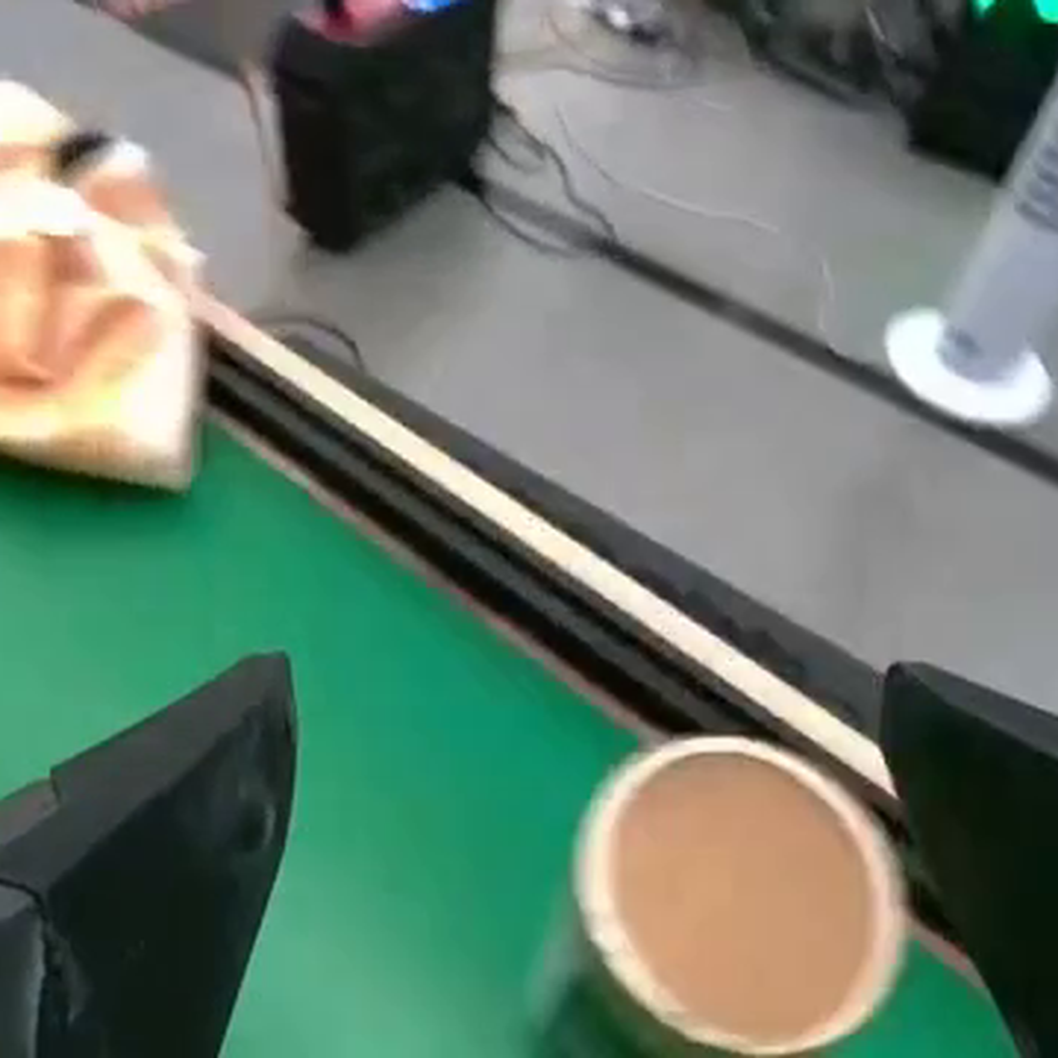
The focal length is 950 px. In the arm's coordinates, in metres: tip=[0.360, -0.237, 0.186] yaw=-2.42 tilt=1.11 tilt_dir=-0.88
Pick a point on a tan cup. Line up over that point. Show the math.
Tan cup: at (736, 889)
Going straight down, the gripper lands: below the image
Offset right in the image ≈ 0.036 m
Offset up in the image ≈ 0.011 m
Image right, in the arm's axes = (cos(yaw), sin(yaw)) = (cos(-2.42), sin(-2.42)) = (-0.751, -0.661)
Image up, in the arm's axes = (-sin(yaw), cos(yaw)) = (0.661, -0.751)
Move = offset right * image right + offset up * image up = 0.036 * (-0.751, -0.661) + 0.011 * (0.661, -0.751) = (-0.020, -0.032) m
Target = tip + move = (0.360, -0.237) + (-0.020, -0.032) = (0.340, -0.269) m
Length of the move = sqrt((-0.020)^2 + (-0.032)^2) = 0.038 m
Lined up already (within 0.02 m)? 0.038 >= 0.02, so no
